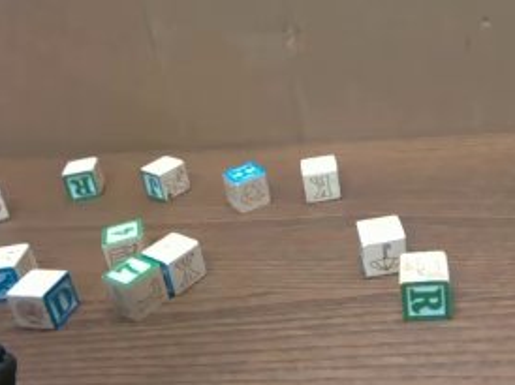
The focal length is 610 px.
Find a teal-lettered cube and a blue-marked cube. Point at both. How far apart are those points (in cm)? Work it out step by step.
Teal-lettered cube: at (423, 263), depth ≈ 38.6 cm
Blue-marked cube: at (44, 299), depth ≈ 41.1 cm
Gap across the image ≈ 25.5 cm
Depth gap = 41.1 − 38.6 = 2.5 cm
Straight-line distance = √(gap across the image² + depth gap²) = √(25.5² + 2.5²) = 25.6 cm
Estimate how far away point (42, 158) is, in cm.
72.8
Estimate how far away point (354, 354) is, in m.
0.36
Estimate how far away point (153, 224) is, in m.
0.54
